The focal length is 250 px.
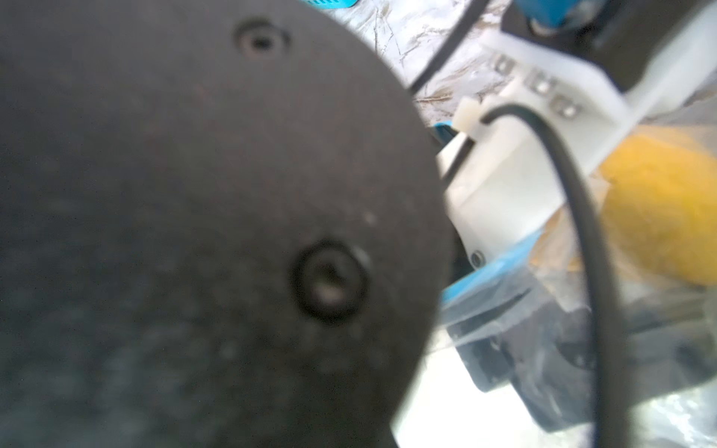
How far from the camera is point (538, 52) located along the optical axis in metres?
0.072

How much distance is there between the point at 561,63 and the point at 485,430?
21.8 centimetres

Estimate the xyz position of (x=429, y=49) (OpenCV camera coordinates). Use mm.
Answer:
(72, -153, 237)

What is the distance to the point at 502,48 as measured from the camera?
0.083 metres

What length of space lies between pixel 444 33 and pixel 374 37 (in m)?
0.077

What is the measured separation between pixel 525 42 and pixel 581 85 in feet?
0.077

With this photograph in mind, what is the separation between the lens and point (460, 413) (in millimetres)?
192

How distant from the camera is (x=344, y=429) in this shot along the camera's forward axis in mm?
26

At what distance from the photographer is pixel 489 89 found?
20.5 centimetres

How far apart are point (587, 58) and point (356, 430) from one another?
91 mm

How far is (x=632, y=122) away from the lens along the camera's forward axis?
6.5 cm

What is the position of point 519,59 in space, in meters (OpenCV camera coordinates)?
(0.051, -0.047, 0.077)

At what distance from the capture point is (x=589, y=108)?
6.8 cm

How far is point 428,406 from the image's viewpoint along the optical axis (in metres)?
0.204

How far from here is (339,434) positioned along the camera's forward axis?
0.026 meters

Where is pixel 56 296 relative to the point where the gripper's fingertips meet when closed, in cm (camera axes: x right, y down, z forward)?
(-2.6, -4.5, -7.4)

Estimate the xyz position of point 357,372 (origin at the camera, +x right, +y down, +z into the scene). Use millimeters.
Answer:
(0, 16, 28)
